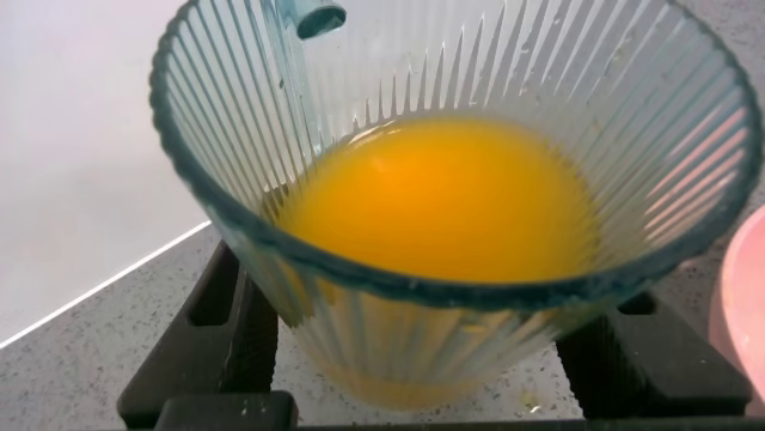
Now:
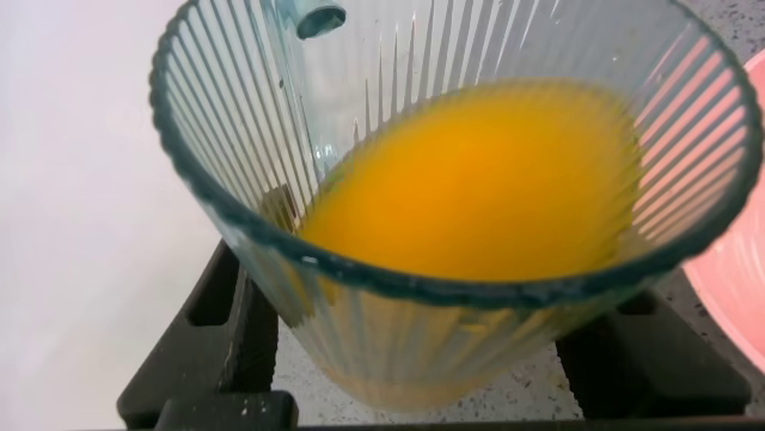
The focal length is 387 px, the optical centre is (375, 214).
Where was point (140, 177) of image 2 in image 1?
[142, 43]
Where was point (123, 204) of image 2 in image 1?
[108, 64]
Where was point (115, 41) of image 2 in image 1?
out of view
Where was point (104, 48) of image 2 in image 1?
out of view
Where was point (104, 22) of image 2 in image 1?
out of view
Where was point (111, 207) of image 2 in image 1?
[91, 61]
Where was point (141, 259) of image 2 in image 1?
[98, 135]
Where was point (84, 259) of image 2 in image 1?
[27, 105]
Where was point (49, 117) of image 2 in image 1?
out of view
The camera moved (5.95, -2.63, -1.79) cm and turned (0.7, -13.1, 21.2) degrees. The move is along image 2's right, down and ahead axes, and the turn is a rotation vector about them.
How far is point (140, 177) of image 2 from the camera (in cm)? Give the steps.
Same point in image 1: (142, 43)
Lens distortion: small
With the camera's turn undone = (142, 43) rotated by (-0.7, 13.1, -21.2) degrees = (211, 137)
Parallax in x = 211 - 140 = 71 px
Pixels from centre = 211 - 375 = -164 px
Depth = (focal length × move right - pixels from centre × move ahead) / parallax = (387 × 5.95 - (-164) × (-1.79)) / 71 = (2302.65 - 293.56) / 71 = 2009.09 / 71 = 28.3 cm
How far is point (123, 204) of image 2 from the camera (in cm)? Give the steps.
Same point in image 1: (108, 64)
Lens distortion: small
With the camera's turn undone = (108, 64) rotated by (-0.7, 13.1, -21.2) degrees = (193, 166)
Parallax in x = 193 - 123 = 70 px
Pixels from centre = 193 - 375 = -182 px
Depth = (focal length × move right - pixels from centre × move ahead) / parallax = (387 × 5.95 - (-182) × (-1.79)) / 70 = (2302.65 - 325.78) / 70 = 1976.87 / 70 = 28.2 cm
